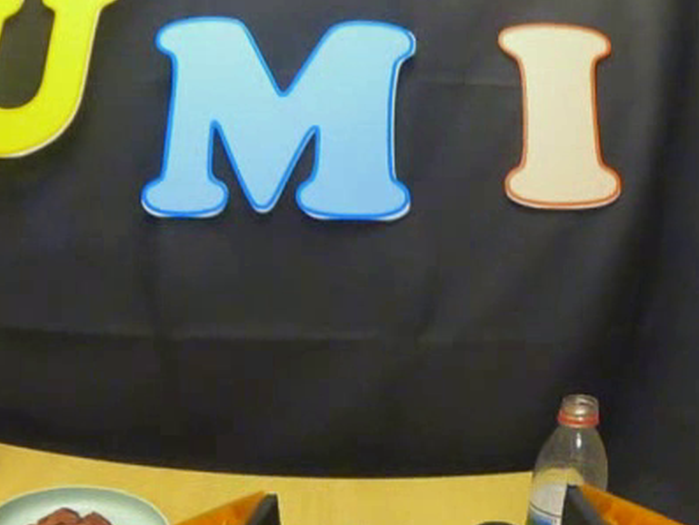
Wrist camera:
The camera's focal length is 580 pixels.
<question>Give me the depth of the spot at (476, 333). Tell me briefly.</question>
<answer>About 71.5 centimeters from the camera.</answer>
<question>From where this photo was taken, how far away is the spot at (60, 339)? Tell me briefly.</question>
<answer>Depth: 72.7 centimeters.</answer>
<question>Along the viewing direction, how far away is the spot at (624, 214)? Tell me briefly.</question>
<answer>Roughly 69.9 centimeters.</answer>
